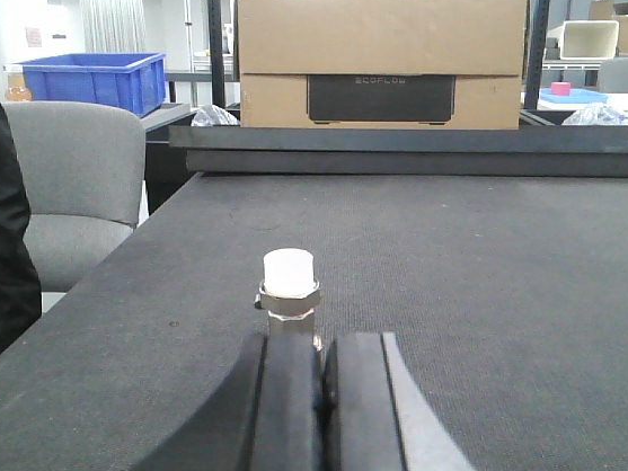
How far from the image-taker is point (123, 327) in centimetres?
47.2

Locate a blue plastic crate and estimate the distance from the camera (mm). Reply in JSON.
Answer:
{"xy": [89, 79], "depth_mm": 1349}

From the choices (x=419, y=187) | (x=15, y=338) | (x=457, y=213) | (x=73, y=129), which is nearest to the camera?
(x=15, y=338)

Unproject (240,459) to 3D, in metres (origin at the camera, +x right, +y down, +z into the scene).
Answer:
(-0.010, 0.029, 0.074)

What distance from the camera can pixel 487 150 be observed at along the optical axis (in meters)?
0.886

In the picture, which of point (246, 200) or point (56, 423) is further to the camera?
point (246, 200)

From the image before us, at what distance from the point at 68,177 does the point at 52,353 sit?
765 mm

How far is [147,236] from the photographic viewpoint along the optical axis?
2.234 feet

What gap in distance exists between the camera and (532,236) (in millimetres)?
672

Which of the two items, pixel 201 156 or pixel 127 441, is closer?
pixel 127 441

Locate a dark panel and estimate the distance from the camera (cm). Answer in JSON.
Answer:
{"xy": [380, 98], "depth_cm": 87.0}

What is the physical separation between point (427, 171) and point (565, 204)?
0.764 feet

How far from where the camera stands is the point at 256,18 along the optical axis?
840 millimetres

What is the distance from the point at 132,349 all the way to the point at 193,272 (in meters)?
0.145

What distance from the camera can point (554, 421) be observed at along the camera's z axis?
359mm

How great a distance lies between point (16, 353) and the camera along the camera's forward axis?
1.437 feet

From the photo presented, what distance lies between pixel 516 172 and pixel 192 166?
21.91 inches

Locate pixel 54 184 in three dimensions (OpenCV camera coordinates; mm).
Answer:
(-521, -103, 1117)

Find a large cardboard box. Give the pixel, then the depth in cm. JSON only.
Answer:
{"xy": [382, 34], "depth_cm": 84.1}

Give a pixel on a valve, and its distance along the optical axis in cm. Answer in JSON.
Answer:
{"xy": [292, 289], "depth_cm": 35.8}

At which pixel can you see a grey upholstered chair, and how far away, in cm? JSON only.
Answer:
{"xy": [72, 180], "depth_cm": 111.9}

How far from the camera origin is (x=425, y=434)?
8.0cm

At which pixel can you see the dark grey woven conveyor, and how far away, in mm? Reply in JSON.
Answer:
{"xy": [506, 282], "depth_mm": 552}
